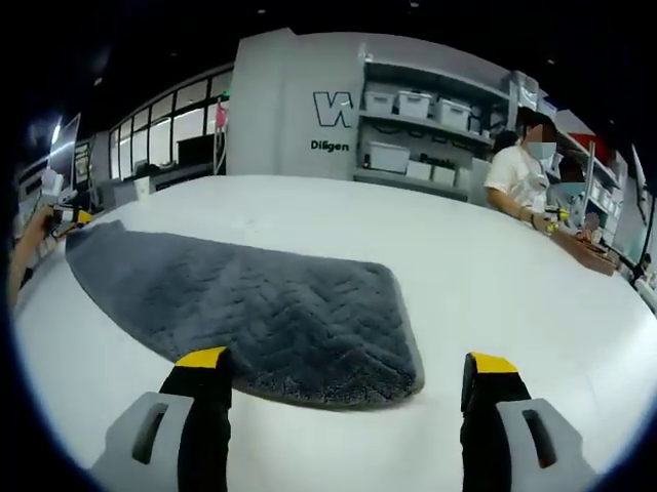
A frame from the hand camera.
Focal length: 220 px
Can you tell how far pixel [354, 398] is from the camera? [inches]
Estimated at 4.3 in.
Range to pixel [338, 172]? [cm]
About 246.3 cm.
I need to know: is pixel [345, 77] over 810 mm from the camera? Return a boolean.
true
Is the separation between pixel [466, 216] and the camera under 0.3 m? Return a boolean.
false
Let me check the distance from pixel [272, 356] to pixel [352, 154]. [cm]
I get 254.7 cm.
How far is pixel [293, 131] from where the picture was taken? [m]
The depth is 2.281 m.
